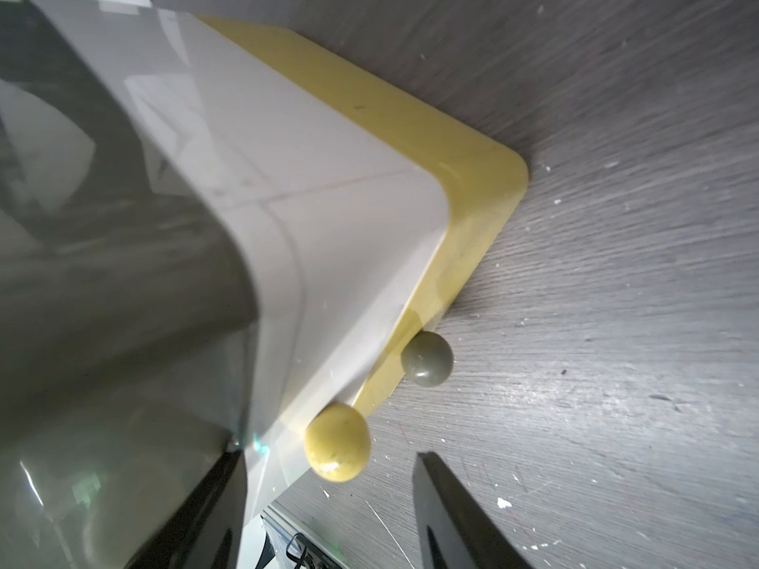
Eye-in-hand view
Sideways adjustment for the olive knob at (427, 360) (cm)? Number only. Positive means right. 4.8
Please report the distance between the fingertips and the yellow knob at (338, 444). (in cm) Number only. 4.0
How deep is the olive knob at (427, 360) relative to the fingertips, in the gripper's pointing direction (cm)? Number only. 7.5
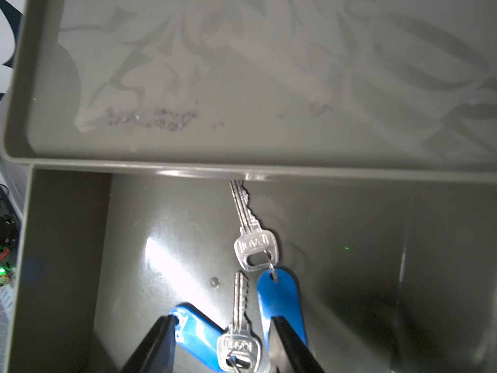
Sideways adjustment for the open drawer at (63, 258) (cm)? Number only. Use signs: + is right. -10.4
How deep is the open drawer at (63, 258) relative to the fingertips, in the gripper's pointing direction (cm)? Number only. 4.8
